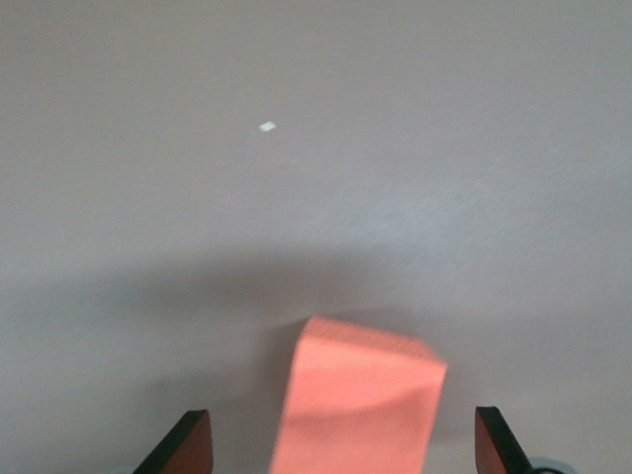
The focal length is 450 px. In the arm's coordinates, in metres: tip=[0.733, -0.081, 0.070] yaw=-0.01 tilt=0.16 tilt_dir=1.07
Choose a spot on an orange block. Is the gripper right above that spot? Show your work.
Orange block: at (364, 385)
Going straight down, the gripper lands at: (342, 399)
Error right in the picture ~ 0.009 m
Error up in the picture ~ 0.005 m
Picture right, in the arm's axes = (cos(yaw), sin(yaw)) = (cos(-0.01), sin(-0.01)) = (1.000, -0.010)
Picture up, in the arm's axes = (-sin(yaw), cos(yaw)) = (0.010, 1.000)
Move = error right * picture right + error up * picture up = 0.009 * (1.000, -0.010) + 0.005 * (0.010, 1.000) = (0.009, 0.005) m
Goal = tip + move = (0.733, -0.081) + (0.009, 0.005) = (0.742, -0.076) m
Length of the move = sqrt(0.009**2 + 0.005**2) = 0.010 m
Lined up (within 0.02 m)? 0.010 < 0.02, so yes
